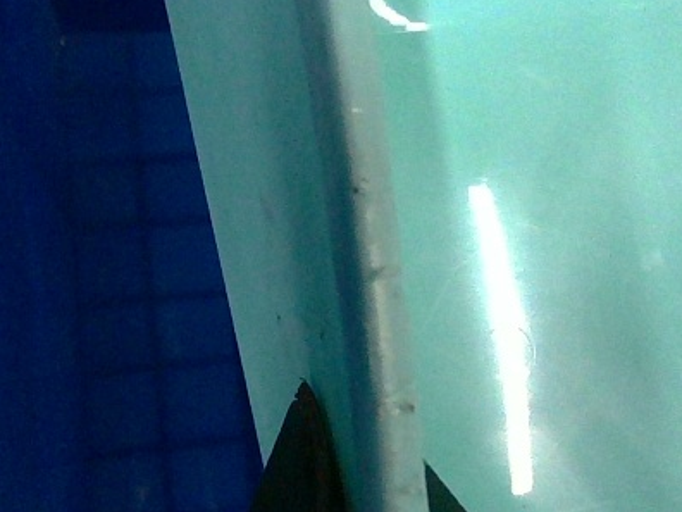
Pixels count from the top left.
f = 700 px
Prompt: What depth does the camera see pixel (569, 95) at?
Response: Roughly 186 mm.

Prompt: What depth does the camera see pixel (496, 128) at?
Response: Roughly 178 mm.

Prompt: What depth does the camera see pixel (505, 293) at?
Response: Roughly 173 mm.

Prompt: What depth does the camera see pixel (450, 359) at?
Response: Roughly 165 mm.

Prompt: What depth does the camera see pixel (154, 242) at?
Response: Roughly 306 mm.

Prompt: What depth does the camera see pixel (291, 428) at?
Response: Roughly 88 mm.

